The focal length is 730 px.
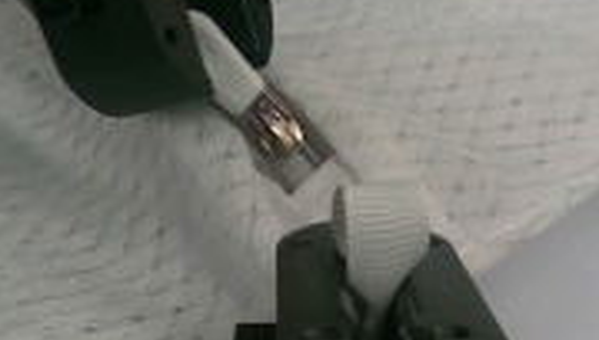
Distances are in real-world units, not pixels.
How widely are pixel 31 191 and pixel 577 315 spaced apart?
131mm

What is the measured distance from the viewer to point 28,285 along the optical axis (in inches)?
5.38

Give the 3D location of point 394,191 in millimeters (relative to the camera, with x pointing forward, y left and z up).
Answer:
(92, -12, -3)

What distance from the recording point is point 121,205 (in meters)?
0.15

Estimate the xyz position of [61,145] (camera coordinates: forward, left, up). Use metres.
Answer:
(0.162, 0.053, 0.005)

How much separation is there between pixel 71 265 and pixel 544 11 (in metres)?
0.16

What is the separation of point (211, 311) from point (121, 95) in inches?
1.72

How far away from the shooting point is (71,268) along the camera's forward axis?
5.55 inches

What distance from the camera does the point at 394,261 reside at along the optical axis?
0.295 feet

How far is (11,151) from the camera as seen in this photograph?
0.16m

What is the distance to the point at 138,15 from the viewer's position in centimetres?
10.7

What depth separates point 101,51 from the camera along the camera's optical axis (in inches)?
4.33

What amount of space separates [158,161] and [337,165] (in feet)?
0.12

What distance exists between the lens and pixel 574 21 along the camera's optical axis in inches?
9.05

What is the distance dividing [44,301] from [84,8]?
0.188 ft

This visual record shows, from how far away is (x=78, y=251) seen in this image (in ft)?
0.47

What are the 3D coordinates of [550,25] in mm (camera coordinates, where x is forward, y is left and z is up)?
(227, -77, 44)
